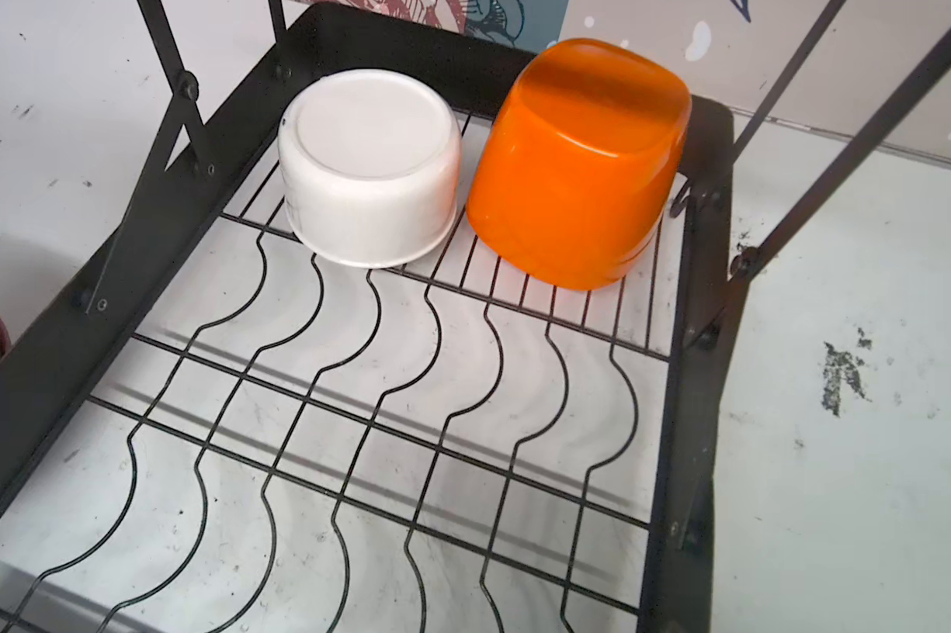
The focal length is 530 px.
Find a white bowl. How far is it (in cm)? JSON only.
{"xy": [368, 134], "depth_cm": 28.3}
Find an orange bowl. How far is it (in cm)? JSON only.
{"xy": [574, 176], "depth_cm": 25.6}
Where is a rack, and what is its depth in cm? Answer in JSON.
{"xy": [244, 370], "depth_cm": 28.6}
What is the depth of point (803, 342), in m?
0.320
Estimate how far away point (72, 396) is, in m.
0.249
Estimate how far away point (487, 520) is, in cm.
25.2
